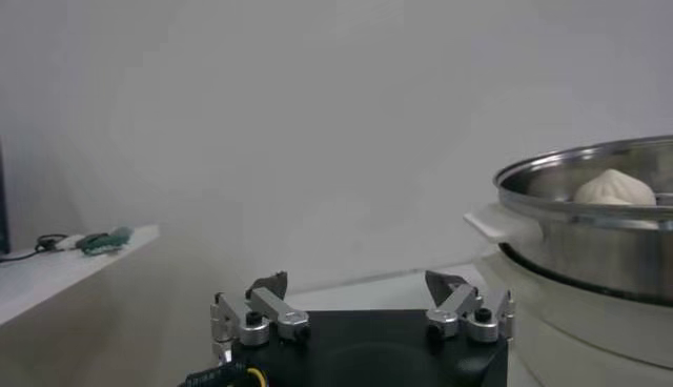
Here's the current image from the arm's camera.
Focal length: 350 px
Relative to the camera, is the spot at pixel 555,168 nearer than the spot at pixel 199,125? (yes/no)
Answer:
Yes
Along the viewing direction, how far away is the spot at pixel 562,203? (Unit: cm)
Answer:
Roughly 27.8 cm
What margin of depth does the spot at pixel 569,184 have over the spot at pixel 606,355? (Unit: cm)
Answer:
Roughly 16.9 cm
What's the z-distance of the spot at pixel 598,100 from the camera? (Unit: cm)
Answer:
Roughly 61.5 cm
Tell me if the spot at pixel 122,120 is beyond 200 cm from the camera. (yes/no)
Answer:
No
The spot at pixel 569,184 to the spot at pixel 122,120, how far? (Unit: cm)
Answer:
Roughly 75.3 cm
If you measured straight from the spot at pixel 562,203 to the spot at pixel 598,100 with a ruler, what would you get? (Unit: cm)
Answer:
Roughly 47.7 cm
